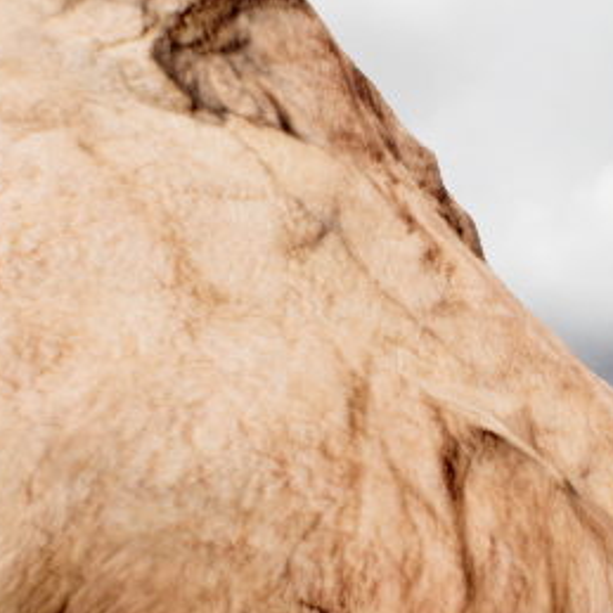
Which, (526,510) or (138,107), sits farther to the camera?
(138,107)

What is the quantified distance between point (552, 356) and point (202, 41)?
508 cm

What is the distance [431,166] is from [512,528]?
852 centimetres

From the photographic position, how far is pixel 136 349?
16.1ft

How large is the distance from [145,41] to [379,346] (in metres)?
4.19

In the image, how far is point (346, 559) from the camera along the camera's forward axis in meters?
4.06

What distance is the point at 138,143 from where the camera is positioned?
6.82m

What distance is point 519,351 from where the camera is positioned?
7518 mm

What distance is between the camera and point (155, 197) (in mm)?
6249

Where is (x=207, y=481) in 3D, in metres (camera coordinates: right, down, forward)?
(-0.49, 0.95, 4.20)

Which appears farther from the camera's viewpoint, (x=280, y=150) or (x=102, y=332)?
(x=280, y=150)

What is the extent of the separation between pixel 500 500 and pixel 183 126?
4.53 meters

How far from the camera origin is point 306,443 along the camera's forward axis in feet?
14.9

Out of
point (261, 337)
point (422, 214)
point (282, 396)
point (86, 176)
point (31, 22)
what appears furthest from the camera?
point (422, 214)

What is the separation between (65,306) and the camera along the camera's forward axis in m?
4.91

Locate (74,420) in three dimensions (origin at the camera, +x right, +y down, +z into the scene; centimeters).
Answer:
(-117, 61, 430)

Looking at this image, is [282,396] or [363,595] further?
[282,396]

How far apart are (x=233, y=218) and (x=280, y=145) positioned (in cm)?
158

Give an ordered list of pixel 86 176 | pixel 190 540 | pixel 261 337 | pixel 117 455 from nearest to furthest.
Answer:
pixel 190 540, pixel 117 455, pixel 261 337, pixel 86 176

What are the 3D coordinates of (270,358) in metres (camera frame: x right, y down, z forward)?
(-0.18, 0.34, 4.95)

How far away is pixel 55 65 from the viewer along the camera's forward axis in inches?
292

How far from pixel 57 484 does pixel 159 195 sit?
110 inches

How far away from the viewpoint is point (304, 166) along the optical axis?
766 centimetres
